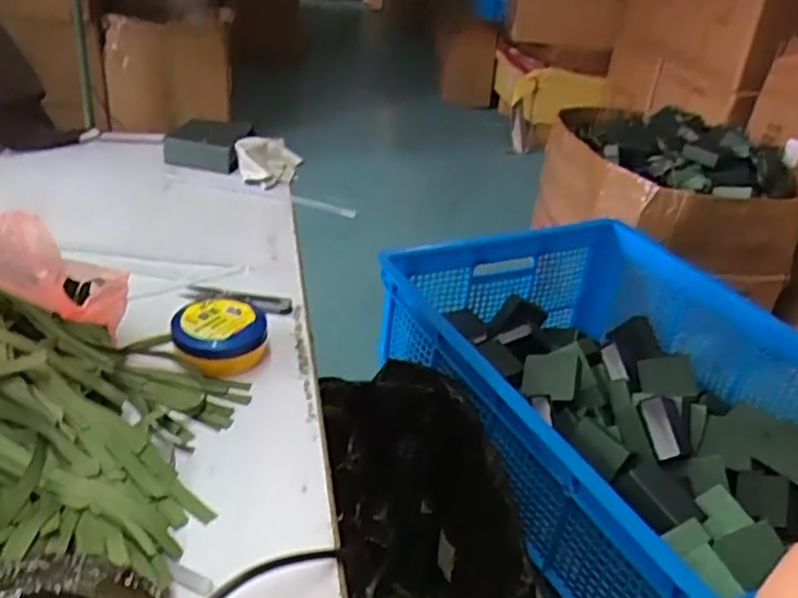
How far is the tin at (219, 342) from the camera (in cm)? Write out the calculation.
Opposite edges: (170, 337), (267, 337)
True size ~ 7.7 cm
Size in the image = 267 - 170 = 97 px
Focal length ~ 690 px
Depth = focal length * true size / size in the image = 690 * 7.7 / 97 = 54.8 cm
